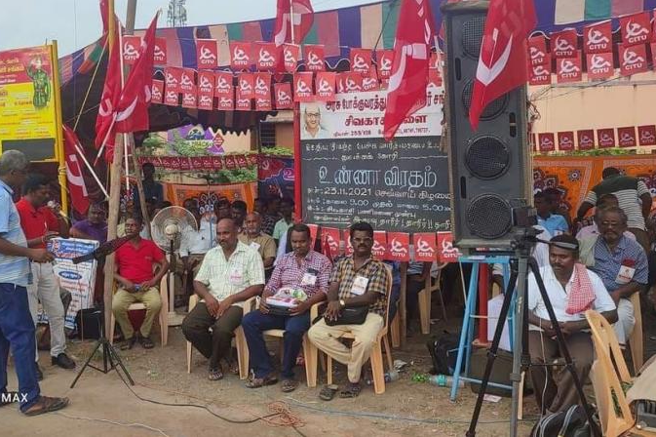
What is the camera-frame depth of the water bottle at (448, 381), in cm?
472.3
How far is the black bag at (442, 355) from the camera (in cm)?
485.5
